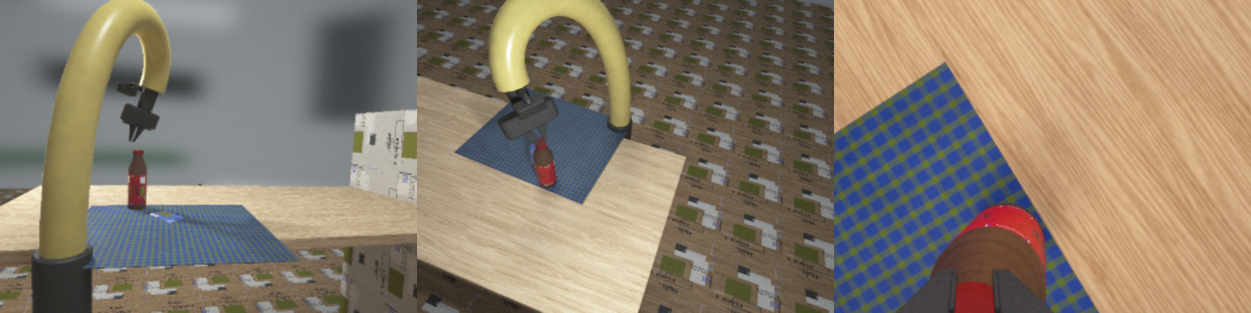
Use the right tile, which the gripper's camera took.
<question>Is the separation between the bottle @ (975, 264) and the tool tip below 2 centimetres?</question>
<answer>no</answer>
